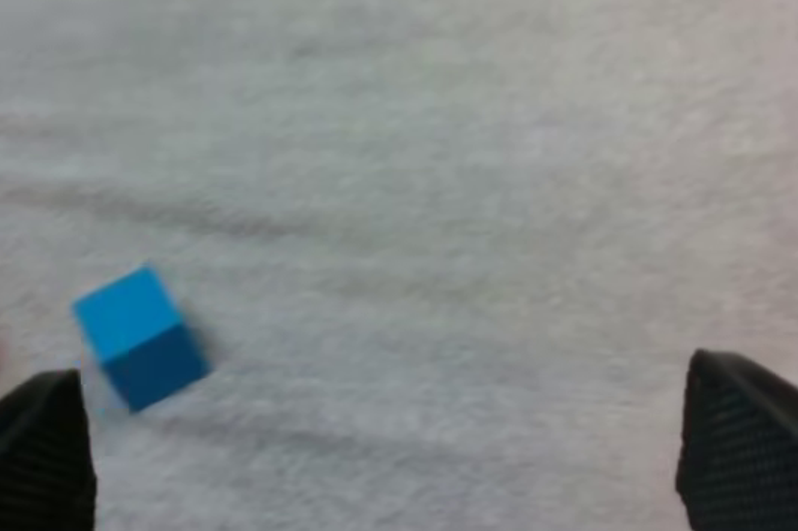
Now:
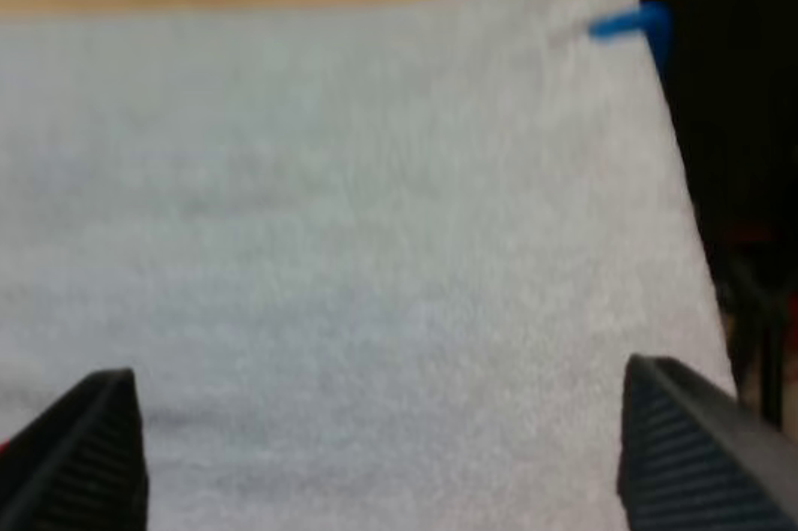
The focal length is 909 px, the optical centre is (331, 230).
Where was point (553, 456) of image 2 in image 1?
[682, 266]
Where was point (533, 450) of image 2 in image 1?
[660, 260]
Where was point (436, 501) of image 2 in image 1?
[551, 304]
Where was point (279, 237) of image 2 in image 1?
[387, 74]
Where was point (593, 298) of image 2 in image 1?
[728, 124]
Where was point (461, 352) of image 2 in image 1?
[580, 173]
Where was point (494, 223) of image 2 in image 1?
[618, 59]
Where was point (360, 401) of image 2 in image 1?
[469, 216]
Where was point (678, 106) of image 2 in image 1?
out of view
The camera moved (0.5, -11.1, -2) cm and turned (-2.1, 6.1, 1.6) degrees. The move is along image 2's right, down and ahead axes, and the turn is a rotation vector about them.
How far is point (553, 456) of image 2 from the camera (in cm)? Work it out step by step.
Same point in image 1: (682, 266)
Lens distortion: small
Corrected for the turn = (682, 266) rotated by (2.1, -6.1, -1.6) degrees = (575, 224)
Shift in y = 224 - 456 = -232 px
Pixels from centre = 224 - 230 = -6 px
Depth = (focal length * move down - pixels from centre * move ahead) / shift = (909 * (-11.1) - (-6) * (-2)) / (-232) = (-10089.9 - 12) / (-232) = -10101.9 / (-232) = 43.5 cm
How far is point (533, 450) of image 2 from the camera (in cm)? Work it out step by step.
Same point in image 1: (660, 260)
Lens distortion: small
Corrected for the turn = (660, 260) rotated by (2.1, -6.1, -1.6) degrees = (554, 219)
Shift in y = 219 - 450 = -231 px
Pixels from centre = 219 - 230 = -11 px
Depth = (focal length * move down - pixels from centre * move ahead) / shift = (909 * (-11.1) - (-11) * (-2)) / (-231) = (-10089.9 - 22) / (-231) = -10111.9 / (-231) = 43.8 cm
